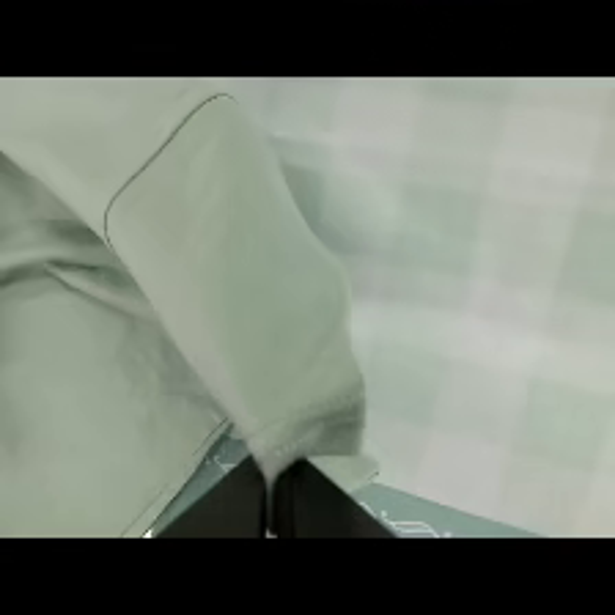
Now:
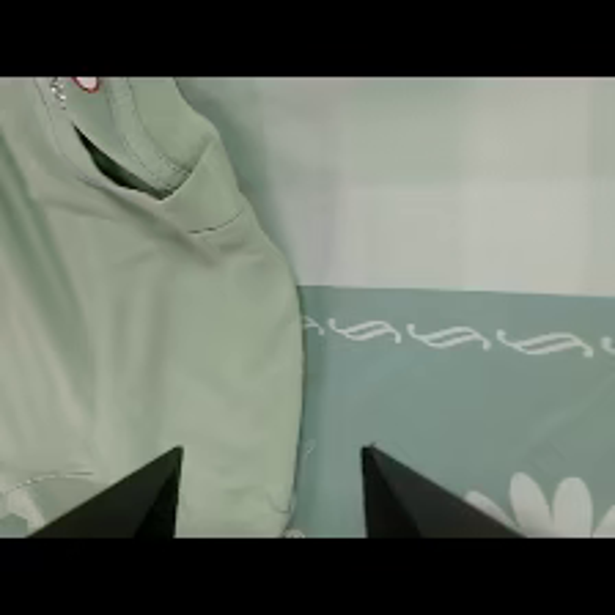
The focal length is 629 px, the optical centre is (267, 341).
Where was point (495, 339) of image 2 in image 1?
out of view
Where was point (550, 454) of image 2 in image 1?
out of view
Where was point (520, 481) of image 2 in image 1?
out of view
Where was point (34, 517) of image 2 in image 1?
out of view
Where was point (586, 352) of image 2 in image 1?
out of view
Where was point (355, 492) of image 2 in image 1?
out of view
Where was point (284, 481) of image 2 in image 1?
out of view
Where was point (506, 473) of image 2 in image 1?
out of view
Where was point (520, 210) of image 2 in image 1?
out of view
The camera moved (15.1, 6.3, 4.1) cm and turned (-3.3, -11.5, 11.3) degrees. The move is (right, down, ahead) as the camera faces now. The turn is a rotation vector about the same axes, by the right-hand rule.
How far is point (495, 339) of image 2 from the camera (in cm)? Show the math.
In image 1: out of view, so can't triangulate
Depth ≈ 24.7 cm
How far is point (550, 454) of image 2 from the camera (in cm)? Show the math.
In image 1: out of view, so can't triangulate
Depth ≈ 25.3 cm
